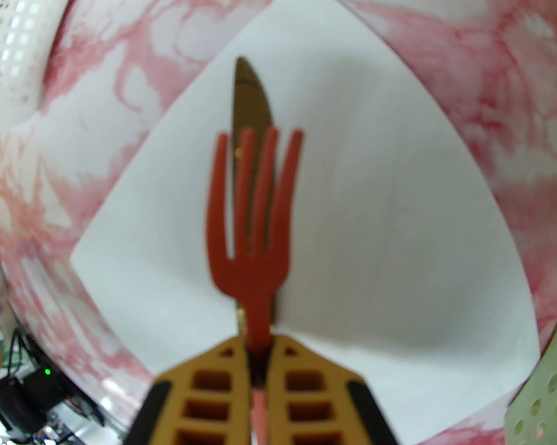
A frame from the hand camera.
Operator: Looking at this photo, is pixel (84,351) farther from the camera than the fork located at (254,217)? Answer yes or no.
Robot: yes
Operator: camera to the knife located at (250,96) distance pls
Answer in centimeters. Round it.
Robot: approx. 9cm
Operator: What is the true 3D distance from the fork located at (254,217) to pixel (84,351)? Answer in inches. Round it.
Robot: approx. 9in
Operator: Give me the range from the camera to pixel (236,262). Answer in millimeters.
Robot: approx. 78mm
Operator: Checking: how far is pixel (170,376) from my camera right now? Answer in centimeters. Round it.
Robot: approx. 6cm
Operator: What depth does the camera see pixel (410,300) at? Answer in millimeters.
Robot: approx. 86mm
